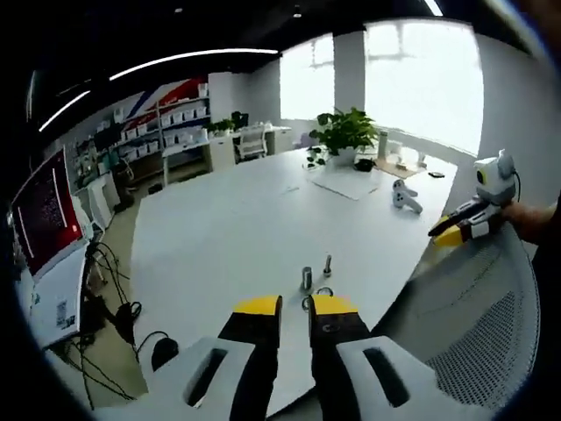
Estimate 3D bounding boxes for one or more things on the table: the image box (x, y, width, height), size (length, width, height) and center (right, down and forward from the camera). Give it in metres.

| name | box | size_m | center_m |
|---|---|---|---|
| metal cylinder | [301, 267, 11, 24] | [0.027, 0.014, 0.067] | [0.050, 0.141, 0.357] |

